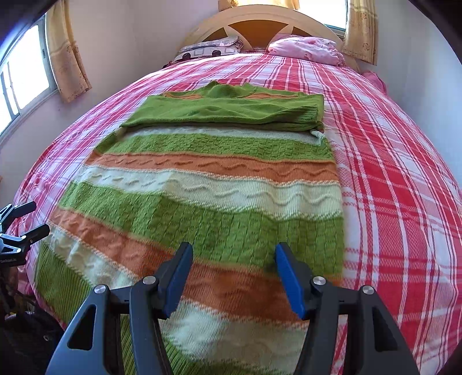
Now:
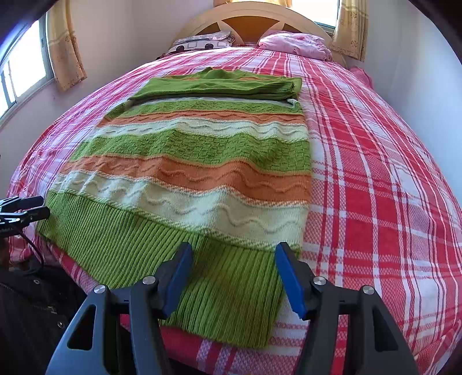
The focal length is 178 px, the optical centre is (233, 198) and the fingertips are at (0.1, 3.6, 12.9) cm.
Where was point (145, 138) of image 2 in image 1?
[128, 201]
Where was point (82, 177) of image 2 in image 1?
[67, 241]
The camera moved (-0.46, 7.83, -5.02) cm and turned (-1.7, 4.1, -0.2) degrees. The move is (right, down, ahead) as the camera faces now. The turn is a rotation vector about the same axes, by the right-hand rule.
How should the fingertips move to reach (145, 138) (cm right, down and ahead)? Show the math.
In image 1: (128, 201)
Lens distortion: too large to triangulate
Depth by eye: about 20.6 cm
Right of the camera: about -11.7 cm
Down from the camera: about -8.0 cm
From the fingertips = (right, down, depth) - fingertips = (-11.7, -8.0, 20.6) - (0.1, 3.6, 12.9) = (-11.8, -11.6, 7.7) cm
If I closed now, would that point be between the fingertips? no
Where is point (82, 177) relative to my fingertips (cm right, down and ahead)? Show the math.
In image 1: (67, 241)
Lens distortion: too large to triangulate
Depth by eye: about 17.8 cm
Right of the camera: about -20.8 cm
Down from the camera: about -3.0 cm
From the fingertips = (right, down, depth) - fingertips = (-20.8, -3.0, 17.8) - (0.1, 3.6, 12.9) = (-20.9, -6.6, 4.9) cm
If I closed now, would that point be between the fingertips? no
